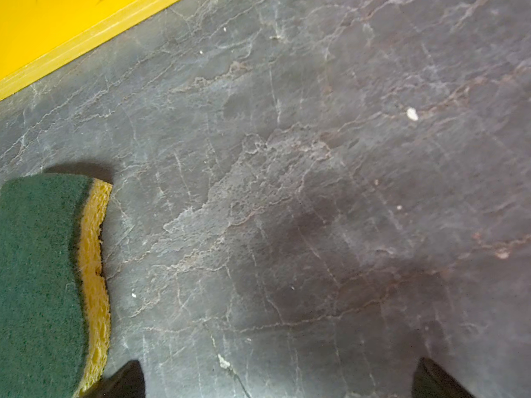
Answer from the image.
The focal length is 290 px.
Prompt: Say right or left: where is the scourer at 46,304 relative to the gripper jaws in the photo?
Response: Left

Prompt: Quick check: if the gripper pushes 7 cm straight ahead, do the fingertips stop short of the scourer at 46,304? (Y/N)
Response: N

